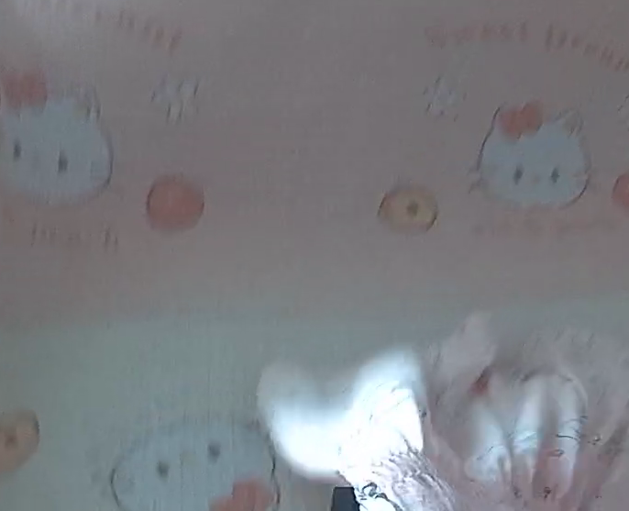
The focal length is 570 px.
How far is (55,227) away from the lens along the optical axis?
58.8 centimetres

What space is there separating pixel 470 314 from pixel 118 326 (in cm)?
35.7

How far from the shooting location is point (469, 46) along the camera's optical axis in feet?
2.178

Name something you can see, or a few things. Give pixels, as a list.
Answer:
- pink printed garment (530, 448)

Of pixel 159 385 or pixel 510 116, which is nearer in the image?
pixel 159 385

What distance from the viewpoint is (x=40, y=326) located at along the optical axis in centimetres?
50.8

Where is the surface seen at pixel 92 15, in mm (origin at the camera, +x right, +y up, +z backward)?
(-258, 286, -580)

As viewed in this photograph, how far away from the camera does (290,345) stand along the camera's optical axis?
1.705 ft

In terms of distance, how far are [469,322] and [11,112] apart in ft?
1.794

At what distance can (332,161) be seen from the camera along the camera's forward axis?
2.196 feet

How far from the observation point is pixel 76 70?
59.2 cm

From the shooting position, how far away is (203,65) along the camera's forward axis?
62.2 centimetres

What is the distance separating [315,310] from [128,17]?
0.401m

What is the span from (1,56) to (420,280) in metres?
0.542

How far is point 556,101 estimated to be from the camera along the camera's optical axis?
697mm

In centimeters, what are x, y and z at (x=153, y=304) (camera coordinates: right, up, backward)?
(-16.8, -4.6, -57.4)

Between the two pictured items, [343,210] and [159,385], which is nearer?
[159,385]
